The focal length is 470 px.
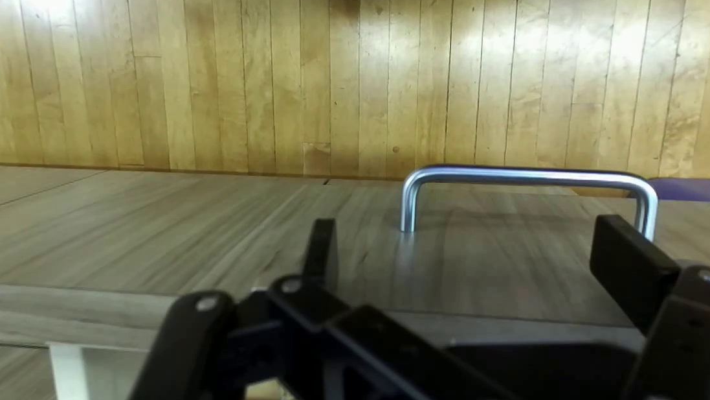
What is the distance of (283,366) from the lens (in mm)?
112

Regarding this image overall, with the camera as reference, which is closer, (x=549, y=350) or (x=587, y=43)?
(x=549, y=350)

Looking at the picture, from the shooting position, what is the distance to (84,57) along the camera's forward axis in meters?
0.99

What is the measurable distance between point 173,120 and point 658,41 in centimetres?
94.8

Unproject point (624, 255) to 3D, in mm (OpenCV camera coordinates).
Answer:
(80, 17, 137)

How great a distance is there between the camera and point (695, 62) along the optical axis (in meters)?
0.82

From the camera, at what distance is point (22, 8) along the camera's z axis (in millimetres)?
981

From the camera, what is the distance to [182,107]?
3.232 ft

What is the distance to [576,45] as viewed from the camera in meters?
0.84

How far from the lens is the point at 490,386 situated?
0.238 feet

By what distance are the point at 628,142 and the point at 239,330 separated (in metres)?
0.95

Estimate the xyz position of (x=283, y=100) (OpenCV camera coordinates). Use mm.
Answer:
(-142, -201, 950)

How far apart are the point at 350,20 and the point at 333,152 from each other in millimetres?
258

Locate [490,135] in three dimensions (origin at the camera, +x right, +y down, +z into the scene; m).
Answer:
(0.265, -0.125, 0.907)

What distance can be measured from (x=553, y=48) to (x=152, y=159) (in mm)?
838

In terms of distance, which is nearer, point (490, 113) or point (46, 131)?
point (490, 113)

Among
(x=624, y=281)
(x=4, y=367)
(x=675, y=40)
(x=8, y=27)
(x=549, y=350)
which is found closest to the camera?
(x=549, y=350)

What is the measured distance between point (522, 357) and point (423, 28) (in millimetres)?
865

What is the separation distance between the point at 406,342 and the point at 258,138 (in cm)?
93.0

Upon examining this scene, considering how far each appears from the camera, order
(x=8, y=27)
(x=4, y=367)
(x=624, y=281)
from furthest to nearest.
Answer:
(x=8, y=27)
(x=4, y=367)
(x=624, y=281)

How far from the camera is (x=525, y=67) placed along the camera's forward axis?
34.05 inches

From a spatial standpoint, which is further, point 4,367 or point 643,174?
point 643,174

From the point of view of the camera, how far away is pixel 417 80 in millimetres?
900
